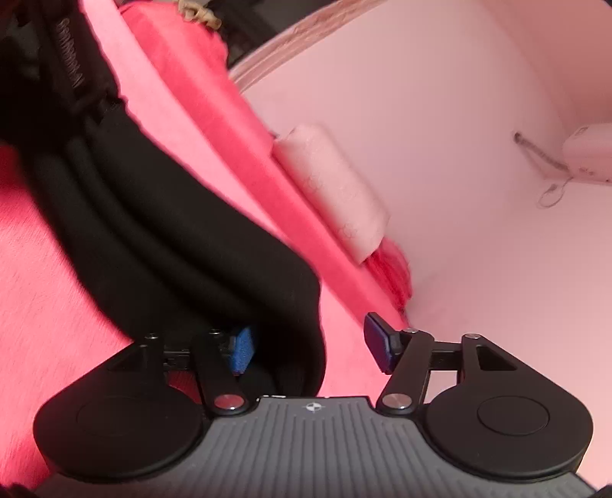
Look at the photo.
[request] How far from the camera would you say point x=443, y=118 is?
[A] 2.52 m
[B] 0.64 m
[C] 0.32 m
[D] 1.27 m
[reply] D
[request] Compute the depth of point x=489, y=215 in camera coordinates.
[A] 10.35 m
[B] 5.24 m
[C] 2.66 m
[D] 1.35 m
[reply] D
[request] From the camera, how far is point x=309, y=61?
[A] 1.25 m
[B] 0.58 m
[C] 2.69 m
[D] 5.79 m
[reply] A
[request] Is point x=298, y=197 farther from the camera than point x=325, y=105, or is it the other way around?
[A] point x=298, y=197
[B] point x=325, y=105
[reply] B
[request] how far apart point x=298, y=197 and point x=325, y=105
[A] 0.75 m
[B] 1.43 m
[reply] A
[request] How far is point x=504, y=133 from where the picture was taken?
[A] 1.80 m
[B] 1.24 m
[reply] B
